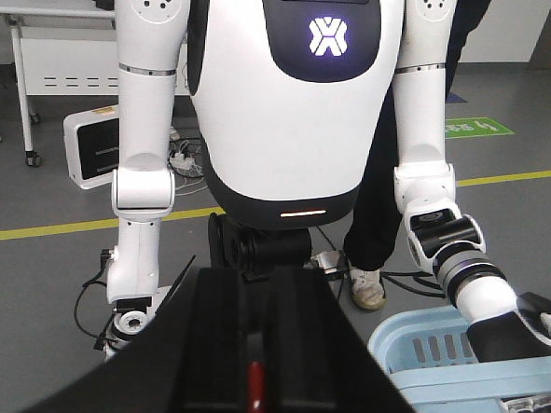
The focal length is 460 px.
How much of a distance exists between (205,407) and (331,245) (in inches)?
77.51

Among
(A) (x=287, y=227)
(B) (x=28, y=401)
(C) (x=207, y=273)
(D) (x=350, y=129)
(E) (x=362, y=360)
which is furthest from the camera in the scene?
(B) (x=28, y=401)

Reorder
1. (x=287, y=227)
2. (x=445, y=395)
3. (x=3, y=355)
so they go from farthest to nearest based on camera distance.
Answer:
(x=3, y=355)
(x=287, y=227)
(x=445, y=395)

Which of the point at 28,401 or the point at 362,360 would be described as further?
the point at 28,401

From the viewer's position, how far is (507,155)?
9.782ft

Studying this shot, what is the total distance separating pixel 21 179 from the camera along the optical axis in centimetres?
217.4

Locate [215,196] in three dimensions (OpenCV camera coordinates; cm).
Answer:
(-9.8, -1.7, 74.7)

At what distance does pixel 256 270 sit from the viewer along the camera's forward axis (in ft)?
2.830

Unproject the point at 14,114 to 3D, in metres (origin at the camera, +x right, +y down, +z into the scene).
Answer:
(-1.591, -0.563, 2.729)

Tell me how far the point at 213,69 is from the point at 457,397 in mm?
476

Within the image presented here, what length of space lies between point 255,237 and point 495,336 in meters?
0.484

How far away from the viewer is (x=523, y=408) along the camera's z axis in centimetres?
38.1

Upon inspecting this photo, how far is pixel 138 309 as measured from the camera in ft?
2.730

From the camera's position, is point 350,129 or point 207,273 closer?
point 207,273

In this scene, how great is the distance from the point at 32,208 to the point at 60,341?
0.782m

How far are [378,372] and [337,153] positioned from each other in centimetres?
62.1

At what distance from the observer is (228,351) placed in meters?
0.090

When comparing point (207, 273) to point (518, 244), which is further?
point (518, 244)

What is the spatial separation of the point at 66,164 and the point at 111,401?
2.495 meters

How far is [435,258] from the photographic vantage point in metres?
0.570

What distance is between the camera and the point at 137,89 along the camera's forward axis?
0.646 meters

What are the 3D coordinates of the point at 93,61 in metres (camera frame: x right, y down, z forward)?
(-0.876, -0.697, 2.154)

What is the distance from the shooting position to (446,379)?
385mm
